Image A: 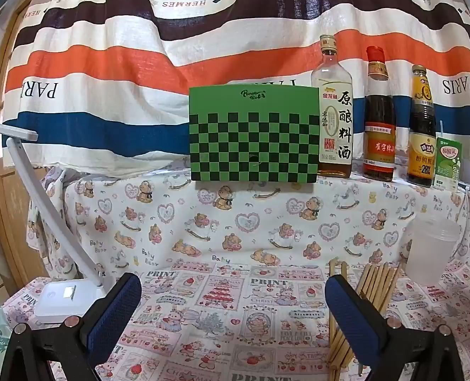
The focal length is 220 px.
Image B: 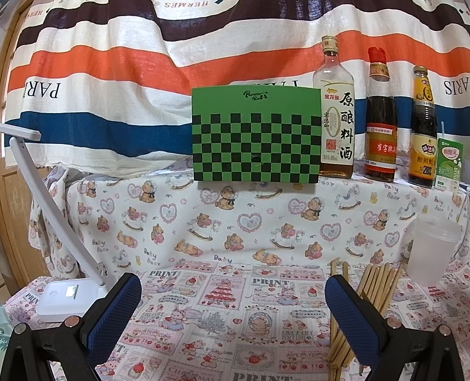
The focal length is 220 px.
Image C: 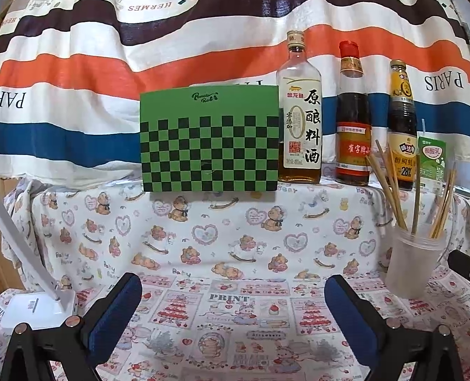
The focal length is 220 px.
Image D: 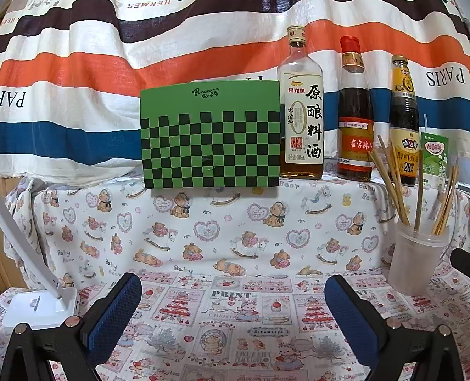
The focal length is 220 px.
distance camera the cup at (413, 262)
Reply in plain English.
It's about 21.6 centimeters away.
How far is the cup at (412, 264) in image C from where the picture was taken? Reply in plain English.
That's 21.8 centimeters.
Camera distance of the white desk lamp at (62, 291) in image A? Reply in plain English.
I'd say 20.9 centimeters.
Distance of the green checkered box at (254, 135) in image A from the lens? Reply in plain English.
Estimated at 27.4 centimeters.
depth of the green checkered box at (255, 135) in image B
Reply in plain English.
27.6 centimeters.
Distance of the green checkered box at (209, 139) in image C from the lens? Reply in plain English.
That's 25.5 centimeters.
